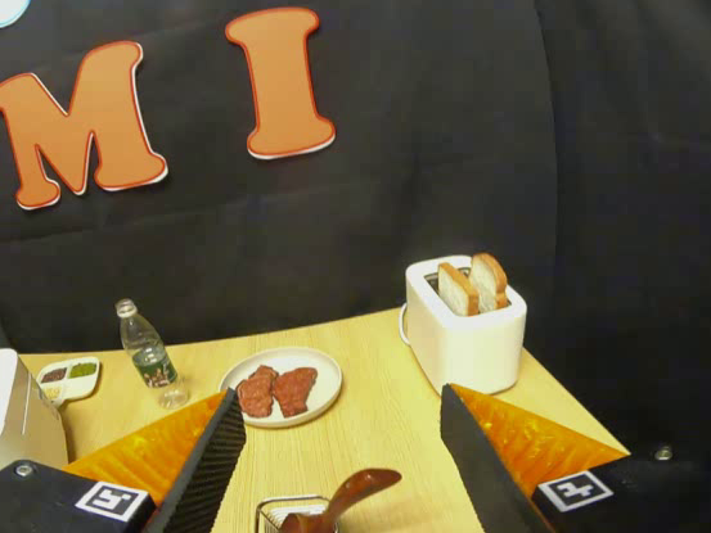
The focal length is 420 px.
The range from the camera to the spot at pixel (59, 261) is 27.8 in.
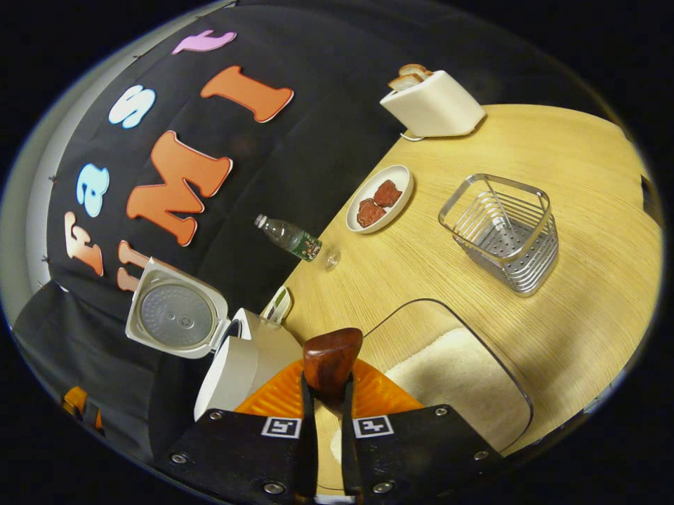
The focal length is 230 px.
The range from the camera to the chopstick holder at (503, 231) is 8.5 in.
